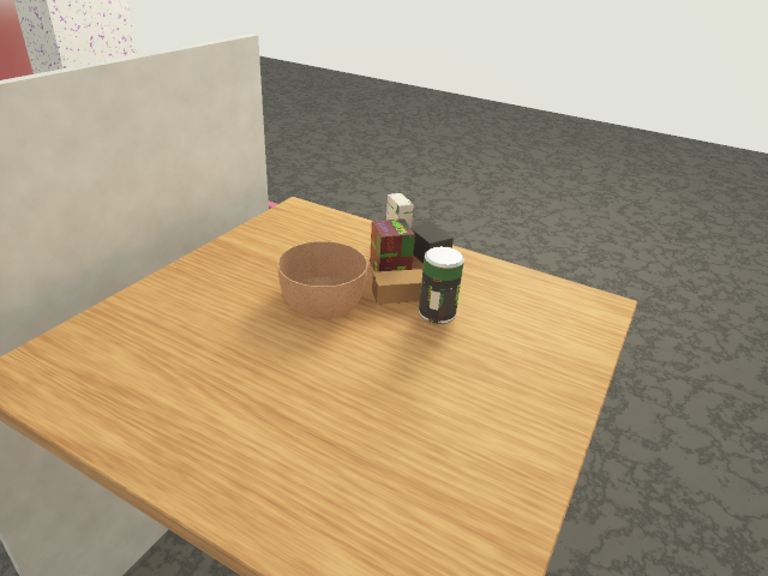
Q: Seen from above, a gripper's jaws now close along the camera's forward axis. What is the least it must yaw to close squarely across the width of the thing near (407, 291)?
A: 11 degrees
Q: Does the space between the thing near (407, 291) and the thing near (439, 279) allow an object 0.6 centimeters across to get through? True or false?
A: True
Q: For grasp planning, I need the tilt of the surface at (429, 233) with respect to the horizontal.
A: 1 degree
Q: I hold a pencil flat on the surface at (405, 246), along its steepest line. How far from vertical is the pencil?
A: 0 degrees
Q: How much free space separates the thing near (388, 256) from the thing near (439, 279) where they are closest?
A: 10.0 centimeters
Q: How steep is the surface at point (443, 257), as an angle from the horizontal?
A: 1 degree
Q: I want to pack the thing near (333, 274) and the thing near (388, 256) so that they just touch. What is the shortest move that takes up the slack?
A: 4.5 centimeters
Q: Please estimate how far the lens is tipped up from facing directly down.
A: 57 degrees
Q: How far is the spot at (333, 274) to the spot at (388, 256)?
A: 11.1 centimeters
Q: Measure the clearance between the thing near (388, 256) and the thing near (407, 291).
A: 3.5 centimeters
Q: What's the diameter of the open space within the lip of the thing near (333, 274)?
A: 15.3 centimeters
